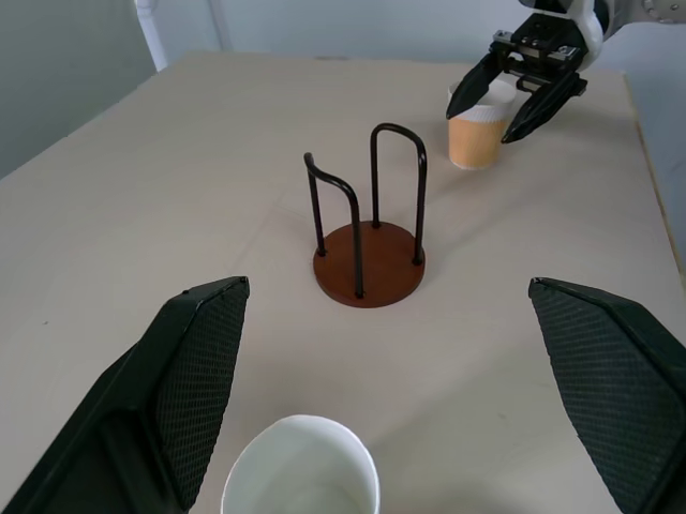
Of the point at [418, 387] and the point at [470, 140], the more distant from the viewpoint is the point at [470, 140].
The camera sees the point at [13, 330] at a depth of 0.389 metres.
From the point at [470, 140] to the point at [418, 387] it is 0.282 metres.
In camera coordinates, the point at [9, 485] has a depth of 0.298 metres.
